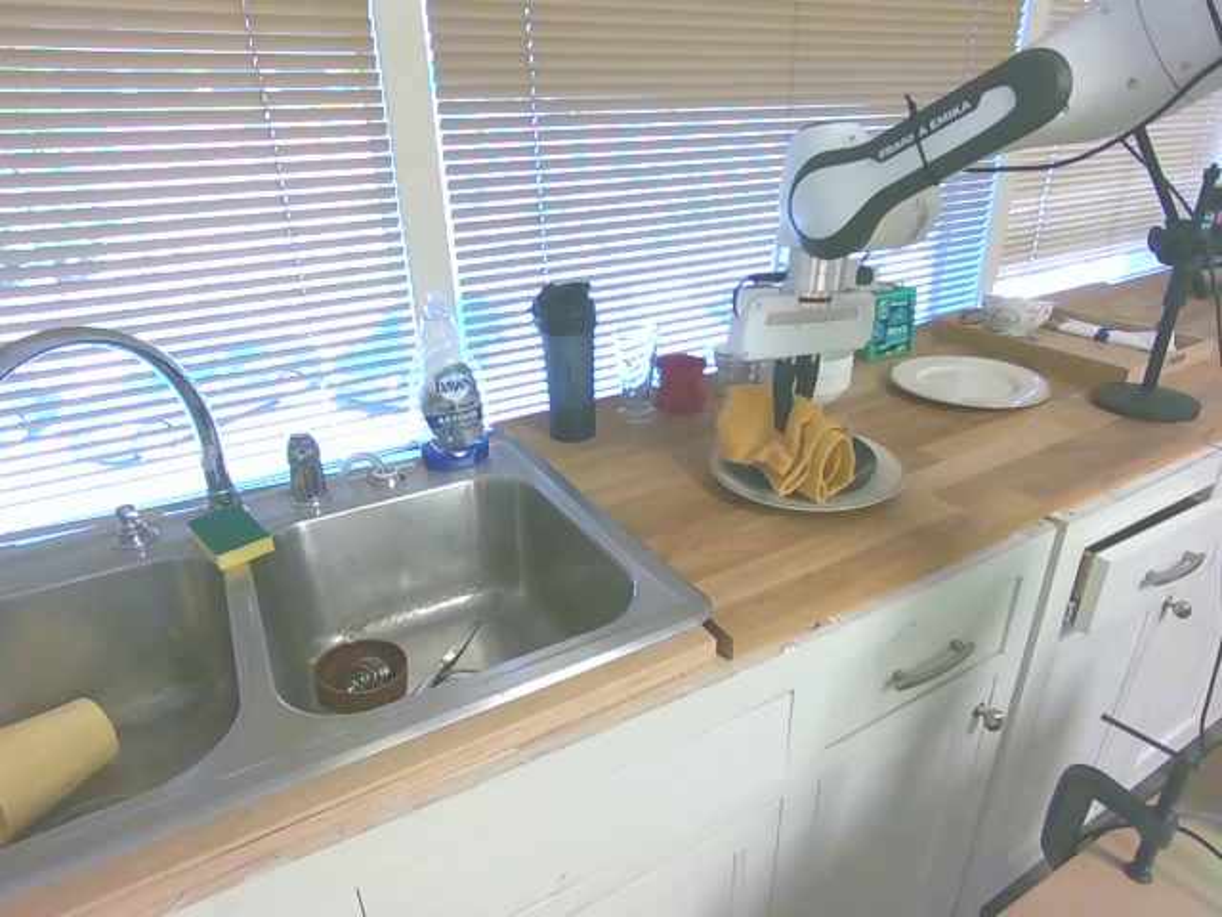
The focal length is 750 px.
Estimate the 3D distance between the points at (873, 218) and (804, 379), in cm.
26.3
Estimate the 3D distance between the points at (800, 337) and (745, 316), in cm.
8.6
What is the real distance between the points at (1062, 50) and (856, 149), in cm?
16.7
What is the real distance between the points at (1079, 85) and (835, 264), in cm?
29.2
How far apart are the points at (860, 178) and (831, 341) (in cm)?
25.8
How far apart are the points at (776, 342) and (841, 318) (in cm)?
9.8
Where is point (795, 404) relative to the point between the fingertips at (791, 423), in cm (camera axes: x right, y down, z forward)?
-0.1, -2.3, -2.2
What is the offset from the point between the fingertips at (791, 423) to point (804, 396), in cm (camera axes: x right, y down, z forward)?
1.2, -3.2, -1.9
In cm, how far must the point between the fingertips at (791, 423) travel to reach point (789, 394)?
4.7
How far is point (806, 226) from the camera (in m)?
0.727
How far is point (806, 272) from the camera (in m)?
0.845
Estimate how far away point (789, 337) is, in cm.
88.3
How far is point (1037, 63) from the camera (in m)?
0.586
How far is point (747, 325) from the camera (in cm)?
85.1
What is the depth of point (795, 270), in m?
0.850
